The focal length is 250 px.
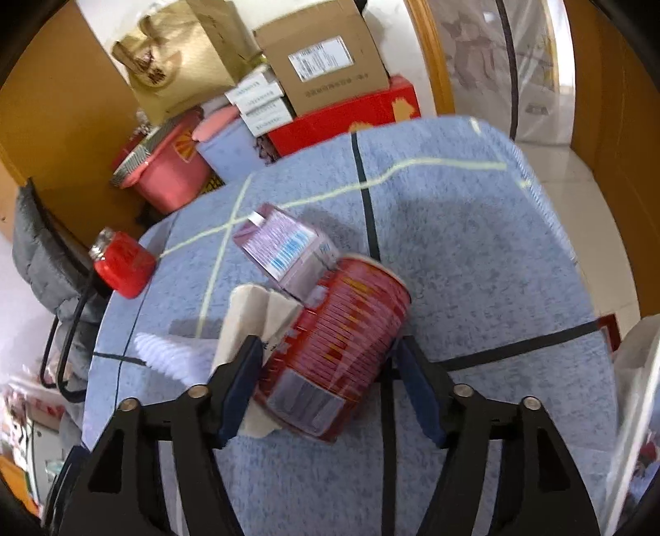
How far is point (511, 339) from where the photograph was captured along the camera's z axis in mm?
106

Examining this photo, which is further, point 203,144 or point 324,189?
point 203,144

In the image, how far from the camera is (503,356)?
0.104 m

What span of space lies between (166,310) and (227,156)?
20.91 inches

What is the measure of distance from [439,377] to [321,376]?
0.149 ft

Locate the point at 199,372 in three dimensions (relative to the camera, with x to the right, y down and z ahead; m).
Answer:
(-0.082, 0.061, 0.139)

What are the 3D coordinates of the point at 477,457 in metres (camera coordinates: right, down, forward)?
(0.038, 0.046, 0.044)

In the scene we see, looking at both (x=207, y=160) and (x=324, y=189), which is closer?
(x=324, y=189)

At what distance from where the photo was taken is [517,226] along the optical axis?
5.58 inches

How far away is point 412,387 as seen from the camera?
0.089 meters

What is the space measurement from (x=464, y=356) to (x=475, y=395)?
0.052 meters

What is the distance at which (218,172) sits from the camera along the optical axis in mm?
661

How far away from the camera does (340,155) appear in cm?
27.1

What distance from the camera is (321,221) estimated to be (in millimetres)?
217

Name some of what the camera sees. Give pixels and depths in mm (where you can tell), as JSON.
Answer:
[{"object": "blue checked table", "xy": [474, 255], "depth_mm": 140}, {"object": "red drink can", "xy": [333, 350], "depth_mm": 100}, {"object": "tissue", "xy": [164, 350], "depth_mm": 151}, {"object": "white plastic bag", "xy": [635, 371]}]

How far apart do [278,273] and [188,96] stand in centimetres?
63.3

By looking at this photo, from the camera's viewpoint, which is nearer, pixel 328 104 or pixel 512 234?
pixel 512 234

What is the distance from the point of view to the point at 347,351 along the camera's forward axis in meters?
0.100
